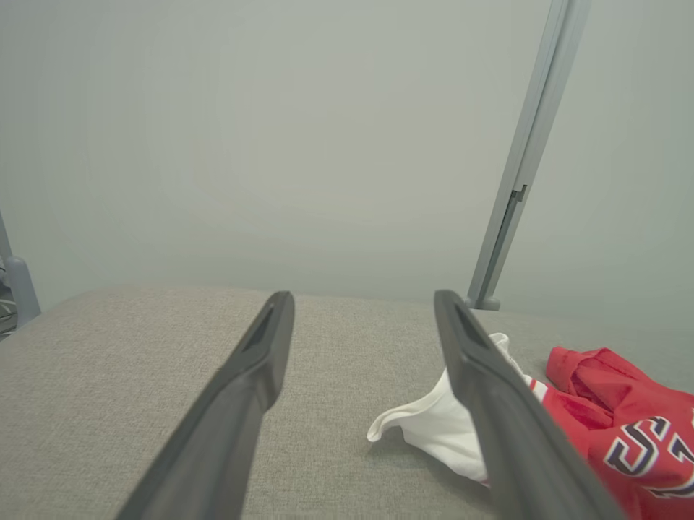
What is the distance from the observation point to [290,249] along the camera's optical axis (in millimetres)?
747

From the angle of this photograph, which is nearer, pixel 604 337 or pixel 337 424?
pixel 337 424

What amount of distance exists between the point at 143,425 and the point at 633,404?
1.180 ft

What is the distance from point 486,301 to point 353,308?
0.472m

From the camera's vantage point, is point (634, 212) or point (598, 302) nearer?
point (634, 212)

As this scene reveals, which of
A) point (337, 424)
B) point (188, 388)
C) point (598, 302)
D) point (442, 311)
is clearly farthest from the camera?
point (598, 302)

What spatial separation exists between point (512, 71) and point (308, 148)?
0.386 meters

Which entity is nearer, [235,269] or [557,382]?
[557,382]

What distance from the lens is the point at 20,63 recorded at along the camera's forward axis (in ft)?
1.995

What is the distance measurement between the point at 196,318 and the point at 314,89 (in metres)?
0.440

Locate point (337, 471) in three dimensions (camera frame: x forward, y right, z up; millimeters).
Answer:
(235, -7, -144)

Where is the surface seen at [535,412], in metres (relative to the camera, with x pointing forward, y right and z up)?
(0.062, 0.035, -0.028)

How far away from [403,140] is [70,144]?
59.9 cm

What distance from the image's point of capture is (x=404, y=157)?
2.210 feet

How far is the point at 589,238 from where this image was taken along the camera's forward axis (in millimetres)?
742

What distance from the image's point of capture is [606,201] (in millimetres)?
707

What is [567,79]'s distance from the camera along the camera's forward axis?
2.040 ft

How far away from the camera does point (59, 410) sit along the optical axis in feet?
0.887

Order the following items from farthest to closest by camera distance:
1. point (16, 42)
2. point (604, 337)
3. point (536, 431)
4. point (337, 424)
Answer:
point (16, 42) → point (604, 337) → point (337, 424) → point (536, 431)

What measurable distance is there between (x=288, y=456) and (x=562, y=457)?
0.230 metres

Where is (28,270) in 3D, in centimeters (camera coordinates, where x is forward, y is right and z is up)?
(77.1, -66.9, -2.2)

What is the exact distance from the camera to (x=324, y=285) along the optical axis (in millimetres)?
779

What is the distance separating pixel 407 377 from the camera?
12.82 inches
